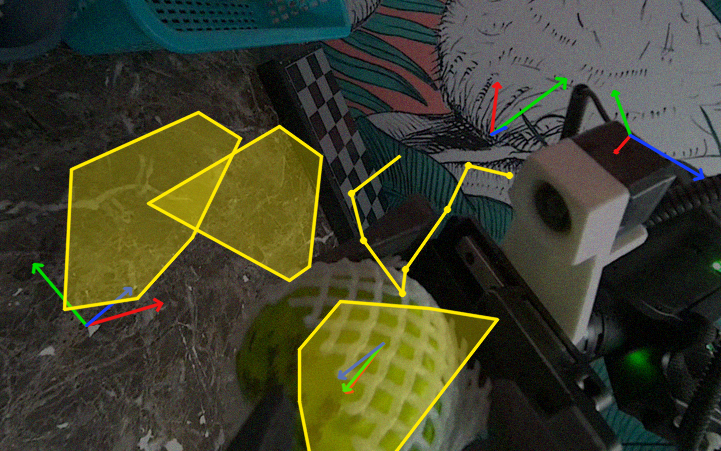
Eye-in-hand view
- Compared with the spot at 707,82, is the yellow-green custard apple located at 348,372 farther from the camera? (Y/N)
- N.
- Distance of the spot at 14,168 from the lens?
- Roughly 0.288 metres from the viewpoint.
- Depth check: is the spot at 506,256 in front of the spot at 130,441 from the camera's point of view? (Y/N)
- Y.
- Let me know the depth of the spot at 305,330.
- The camera is 0.157 metres from the spot at 305,330.
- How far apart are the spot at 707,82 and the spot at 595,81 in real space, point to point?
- Around 0.139 metres, point to point.
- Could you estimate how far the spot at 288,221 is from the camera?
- Approximately 0.531 metres.
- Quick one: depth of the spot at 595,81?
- Estimated at 0.616 metres.
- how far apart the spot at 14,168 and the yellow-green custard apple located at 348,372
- roughly 0.261 metres
